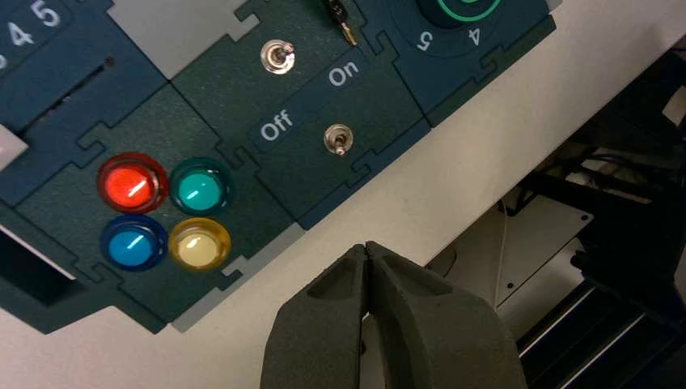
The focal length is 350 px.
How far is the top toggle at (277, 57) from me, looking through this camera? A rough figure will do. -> Estimated at 18 cm.
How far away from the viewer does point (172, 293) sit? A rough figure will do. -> Approximately 21 cm.
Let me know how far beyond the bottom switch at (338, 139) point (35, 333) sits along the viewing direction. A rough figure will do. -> by 7 cm
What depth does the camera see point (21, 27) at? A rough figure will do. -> Somewhere near 15 cm.
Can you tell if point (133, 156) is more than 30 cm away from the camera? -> No.
